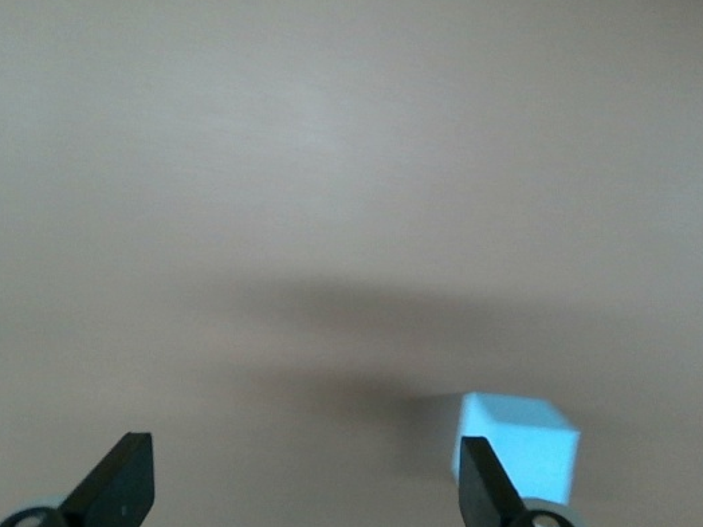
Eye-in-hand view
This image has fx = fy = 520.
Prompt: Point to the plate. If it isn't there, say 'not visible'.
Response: not visible

